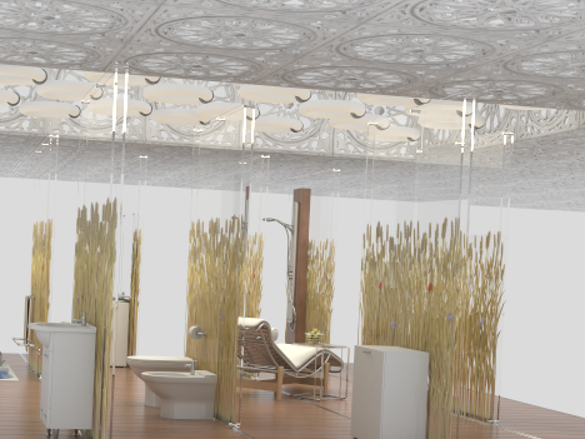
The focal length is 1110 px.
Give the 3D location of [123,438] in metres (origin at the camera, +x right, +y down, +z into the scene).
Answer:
(-1.24, 1.61, 7.99)

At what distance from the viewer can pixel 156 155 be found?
50.1 ft

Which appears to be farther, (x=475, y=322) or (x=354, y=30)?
(x=475, y=322)

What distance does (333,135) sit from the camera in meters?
14.5

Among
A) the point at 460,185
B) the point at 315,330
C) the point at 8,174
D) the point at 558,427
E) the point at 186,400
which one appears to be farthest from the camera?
the point at 8,174

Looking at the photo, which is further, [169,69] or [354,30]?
[169,69]

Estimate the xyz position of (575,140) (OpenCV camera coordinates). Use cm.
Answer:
(295, -81, 1214)

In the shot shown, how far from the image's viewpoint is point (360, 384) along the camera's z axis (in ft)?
28.2

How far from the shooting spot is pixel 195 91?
11.2m

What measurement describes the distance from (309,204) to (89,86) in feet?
15.0

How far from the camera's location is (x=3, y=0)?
254 inches

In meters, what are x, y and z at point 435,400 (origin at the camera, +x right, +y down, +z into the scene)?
(1.04, 1.32, 8.18)

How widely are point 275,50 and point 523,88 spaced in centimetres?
227

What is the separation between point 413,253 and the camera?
28.6 feet

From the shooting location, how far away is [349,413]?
1026 cm

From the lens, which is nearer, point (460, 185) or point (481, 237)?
point (460, 185)

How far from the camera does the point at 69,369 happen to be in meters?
7.48

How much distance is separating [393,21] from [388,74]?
5.76 feet

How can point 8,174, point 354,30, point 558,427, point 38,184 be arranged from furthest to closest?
point 8,174
point 38,184
point 558,427
point 354,30

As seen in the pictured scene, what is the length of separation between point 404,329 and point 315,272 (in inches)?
232

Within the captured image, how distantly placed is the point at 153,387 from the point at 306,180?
21.3ft

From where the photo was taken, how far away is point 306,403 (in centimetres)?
1086

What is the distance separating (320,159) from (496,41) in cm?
778
